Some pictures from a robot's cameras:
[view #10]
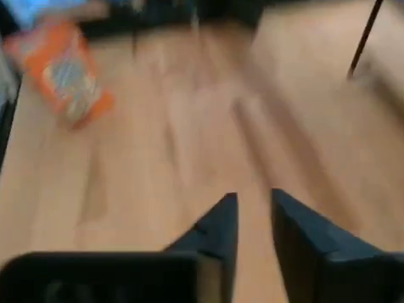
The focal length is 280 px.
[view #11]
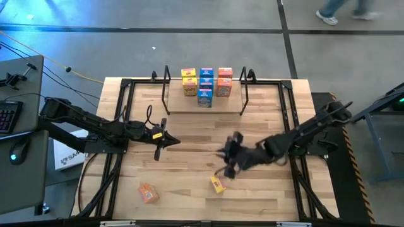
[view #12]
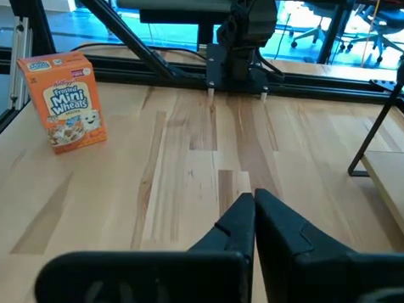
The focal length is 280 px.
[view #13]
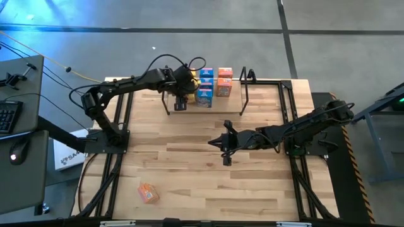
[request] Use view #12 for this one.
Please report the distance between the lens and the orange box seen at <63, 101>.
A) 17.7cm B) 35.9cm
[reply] B
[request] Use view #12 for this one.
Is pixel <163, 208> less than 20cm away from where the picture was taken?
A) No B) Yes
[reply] A
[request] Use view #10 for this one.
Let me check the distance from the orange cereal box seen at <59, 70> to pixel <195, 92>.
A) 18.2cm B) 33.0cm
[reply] A
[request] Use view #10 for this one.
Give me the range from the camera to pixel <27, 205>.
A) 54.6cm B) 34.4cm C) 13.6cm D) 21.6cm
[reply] B
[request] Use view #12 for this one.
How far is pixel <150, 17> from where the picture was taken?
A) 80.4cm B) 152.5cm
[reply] A
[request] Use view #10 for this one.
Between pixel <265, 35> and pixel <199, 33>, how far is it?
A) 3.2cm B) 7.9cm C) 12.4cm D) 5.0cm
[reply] C
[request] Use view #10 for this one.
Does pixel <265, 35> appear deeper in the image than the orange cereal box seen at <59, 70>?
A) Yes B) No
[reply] A
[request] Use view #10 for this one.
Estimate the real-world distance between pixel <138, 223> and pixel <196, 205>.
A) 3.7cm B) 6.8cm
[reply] B
